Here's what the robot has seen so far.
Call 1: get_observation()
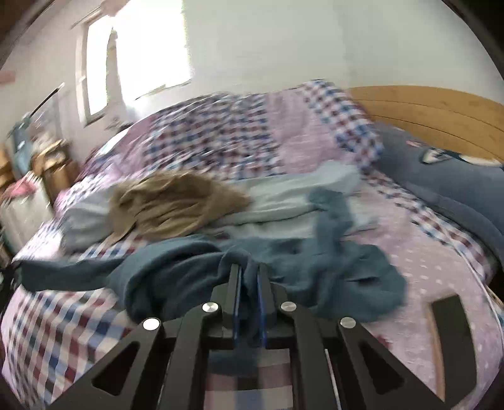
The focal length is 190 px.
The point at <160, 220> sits 38cm from the camera.
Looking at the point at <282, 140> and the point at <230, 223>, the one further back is the point at <282, 140>.
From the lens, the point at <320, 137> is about 59cm away.
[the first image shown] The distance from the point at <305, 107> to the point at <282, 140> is 17cm.
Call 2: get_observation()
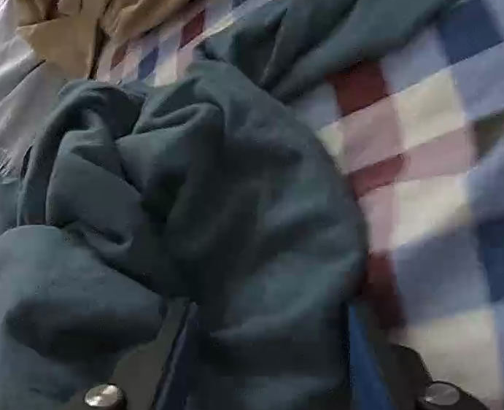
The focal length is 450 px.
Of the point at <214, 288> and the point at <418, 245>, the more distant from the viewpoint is the point at <214, 288>.
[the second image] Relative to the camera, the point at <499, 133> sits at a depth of 13cm.
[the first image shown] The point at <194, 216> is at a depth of 38cm.
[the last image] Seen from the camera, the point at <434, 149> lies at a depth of 14cm.
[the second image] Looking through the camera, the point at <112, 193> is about 16cm away.
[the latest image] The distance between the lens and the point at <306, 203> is 14cm.
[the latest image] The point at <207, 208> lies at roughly 16cm from the camera.
